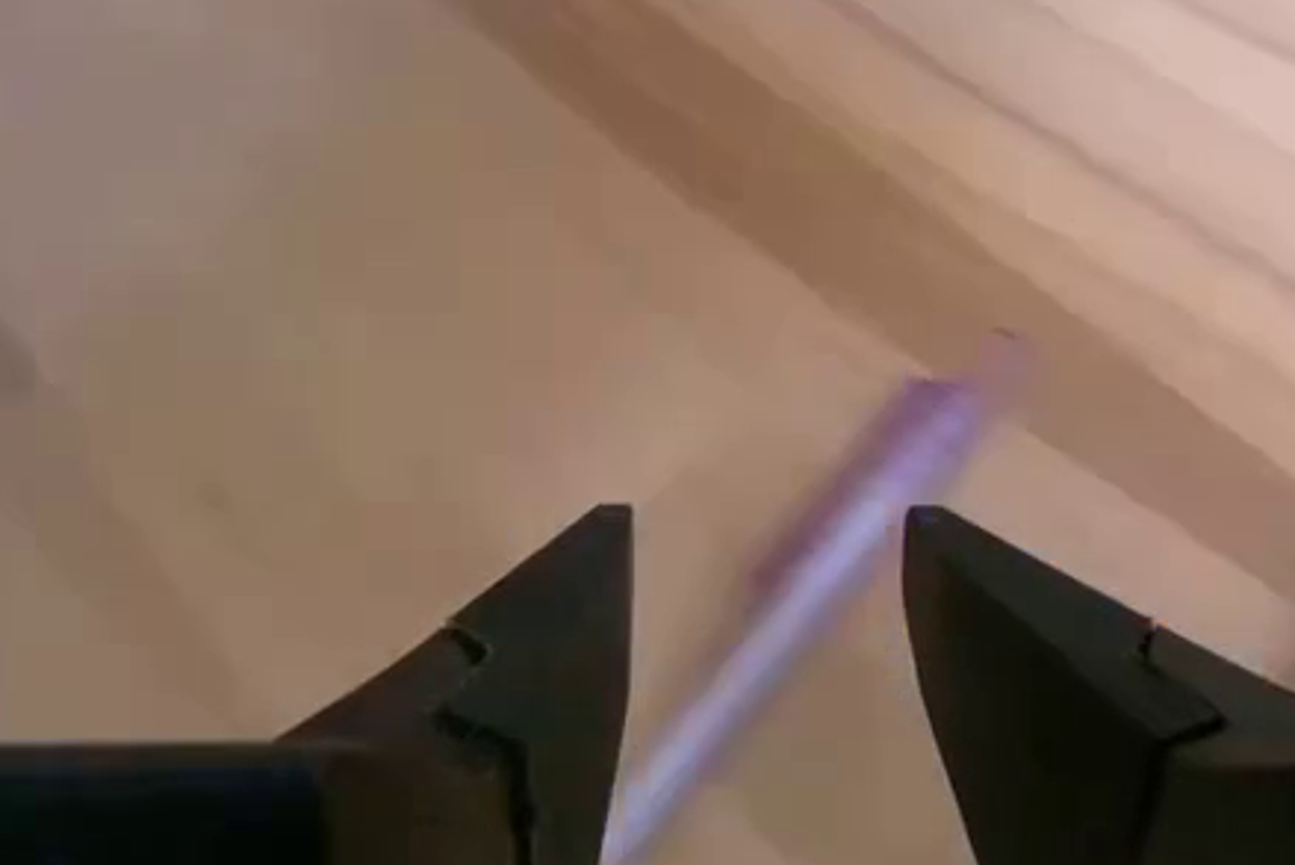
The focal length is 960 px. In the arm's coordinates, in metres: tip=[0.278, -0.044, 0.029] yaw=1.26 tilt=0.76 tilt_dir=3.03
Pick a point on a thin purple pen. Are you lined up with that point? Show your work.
Thin purple pen: pixel (895, 476)
Going straight down, the gripper lands at: (805, 600)
Offset right in the image ~ 0.016 m
Offset up in the image ~ 0.020 m
Image right, in the arm's axes = (cos(yaw), sin(yaw)) = (cos(1.26), sin(1.26)) = (0.306, 0.952)
Image up, in the arm's axes = (-sin(yaw), cos(yaw)) = (-0.952, 0.306)
Move = offset right * image right + offset up * image up = 0.016 * (0.306, 0.952) + 0.020 * (-0.952, 0.306) = (-0.014, 0.021) m
Goal = tip + move = (0.278, -0.044) + (-0.014, 0.021) = (0.264, -0.023) m
Length of the move = sqrt((-0.014)**2 + 0.021**2) = 0.025 m
Lined up (within 0.02 m)? 0.025 >= 0.02, so no
